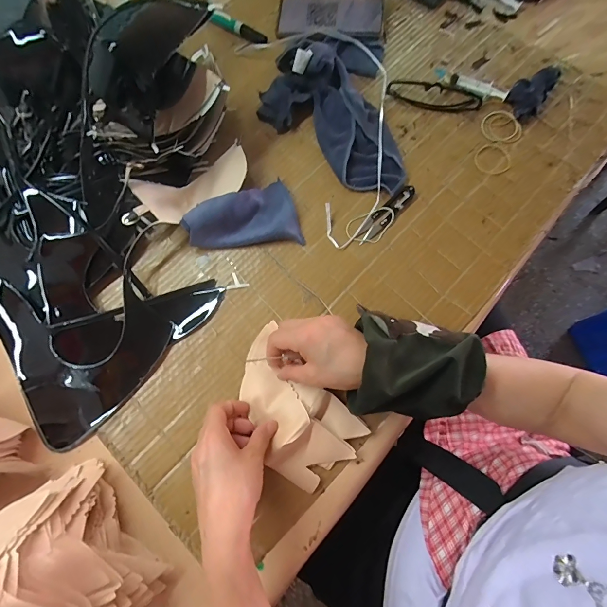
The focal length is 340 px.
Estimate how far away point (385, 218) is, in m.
0.44
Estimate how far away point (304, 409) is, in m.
0.36
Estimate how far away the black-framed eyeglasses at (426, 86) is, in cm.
48.5
